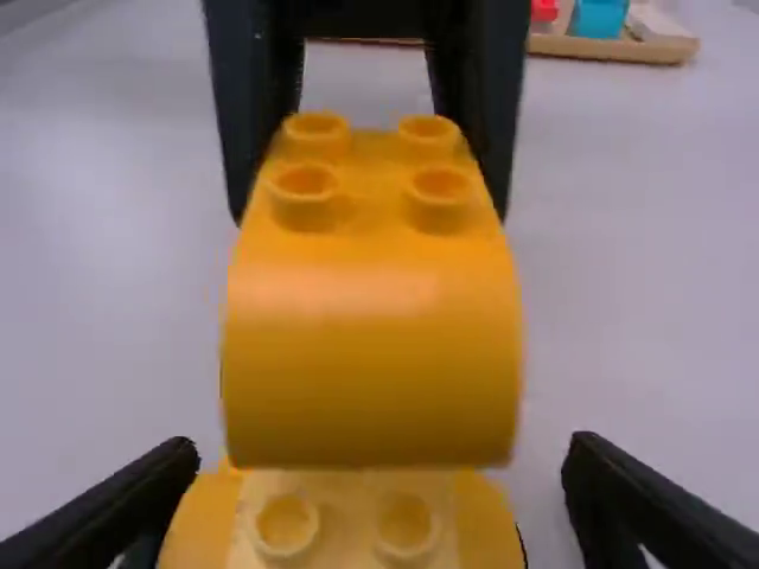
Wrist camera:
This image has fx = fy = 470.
| the yellow block near [372, 346] physical width | 0.032 m |
